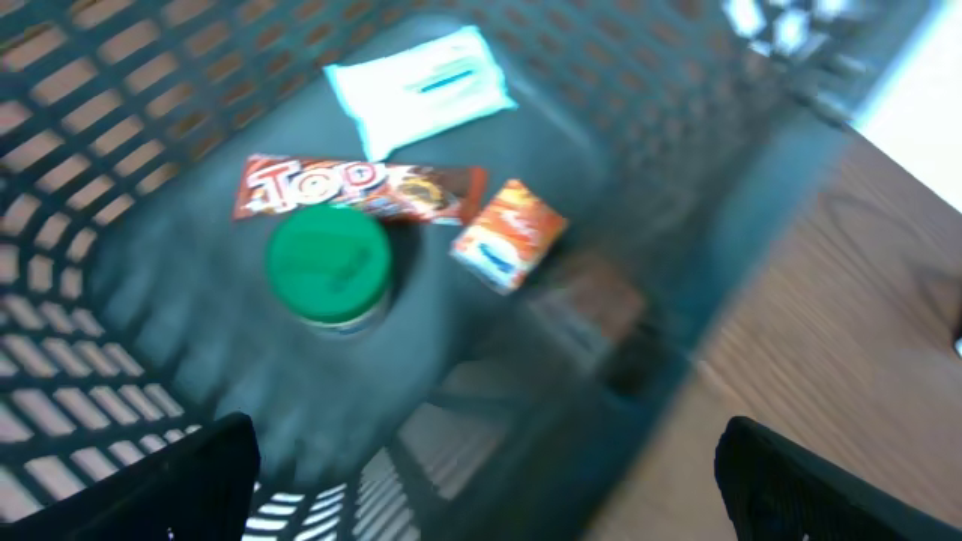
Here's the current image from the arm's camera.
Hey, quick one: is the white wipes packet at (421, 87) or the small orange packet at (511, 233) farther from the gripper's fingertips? the white wipes packet
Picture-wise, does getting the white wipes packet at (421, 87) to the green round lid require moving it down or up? down
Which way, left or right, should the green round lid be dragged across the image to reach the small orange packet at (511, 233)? right
